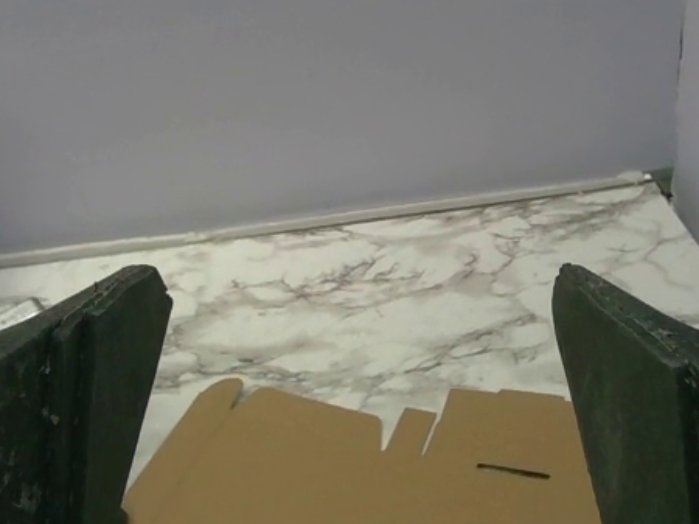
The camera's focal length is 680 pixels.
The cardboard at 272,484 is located 38.6 cm from the end effector's fingertips.
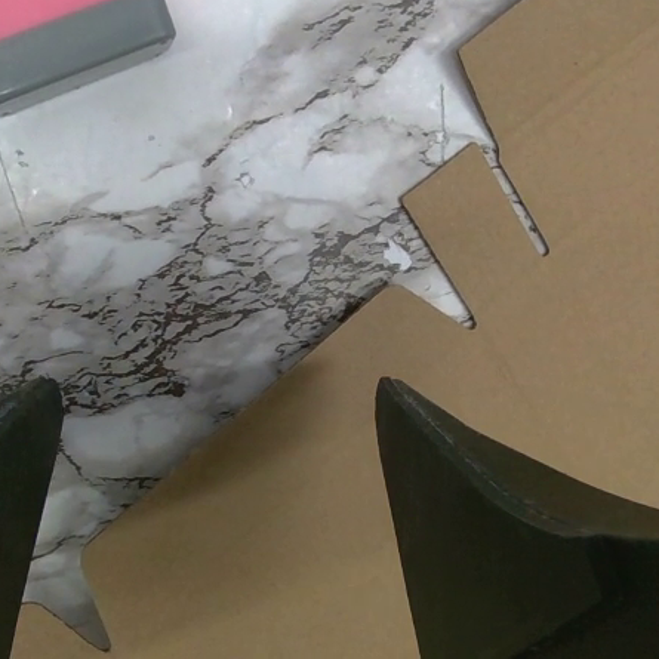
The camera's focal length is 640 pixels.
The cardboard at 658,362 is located 14.3 cm from the end effector's fingertips.
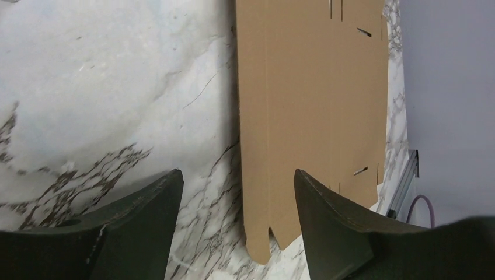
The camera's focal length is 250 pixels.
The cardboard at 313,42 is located 17.5 cm from the end effector's fingertips.
